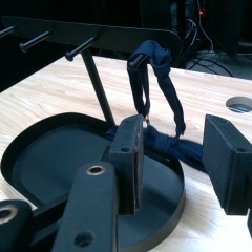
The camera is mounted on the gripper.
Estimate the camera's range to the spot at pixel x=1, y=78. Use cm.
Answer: about 93.8 cm
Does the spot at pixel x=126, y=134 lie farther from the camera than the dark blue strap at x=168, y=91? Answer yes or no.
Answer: no
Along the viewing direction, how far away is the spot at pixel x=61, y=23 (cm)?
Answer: about 24.8 cm
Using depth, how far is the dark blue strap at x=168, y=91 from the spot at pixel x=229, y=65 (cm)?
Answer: about 170.3 cm
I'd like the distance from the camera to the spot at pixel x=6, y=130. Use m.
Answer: about 0.474 m
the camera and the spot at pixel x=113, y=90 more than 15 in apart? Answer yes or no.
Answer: yes
